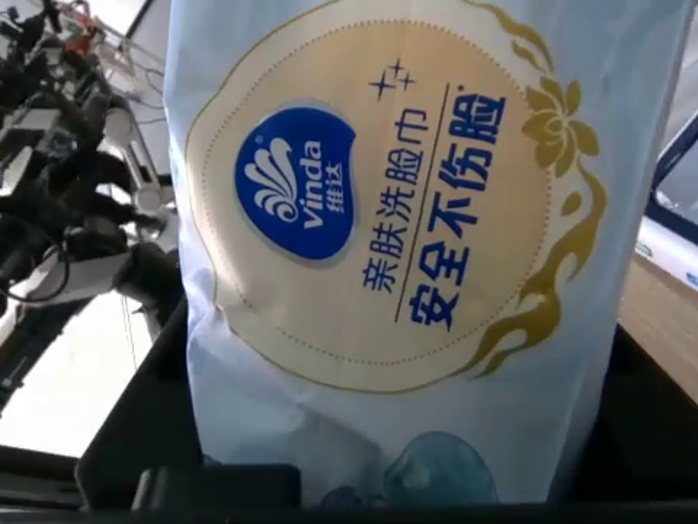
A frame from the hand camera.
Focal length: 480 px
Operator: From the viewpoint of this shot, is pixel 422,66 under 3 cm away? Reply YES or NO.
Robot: NO.
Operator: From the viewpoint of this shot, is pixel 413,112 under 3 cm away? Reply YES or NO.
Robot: NO.
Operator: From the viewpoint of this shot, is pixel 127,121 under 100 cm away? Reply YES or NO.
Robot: NO.
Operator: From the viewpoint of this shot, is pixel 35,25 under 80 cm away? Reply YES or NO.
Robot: NO.
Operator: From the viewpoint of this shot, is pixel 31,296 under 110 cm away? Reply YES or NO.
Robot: YES.
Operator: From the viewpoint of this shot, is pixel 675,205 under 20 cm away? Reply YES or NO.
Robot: NO.
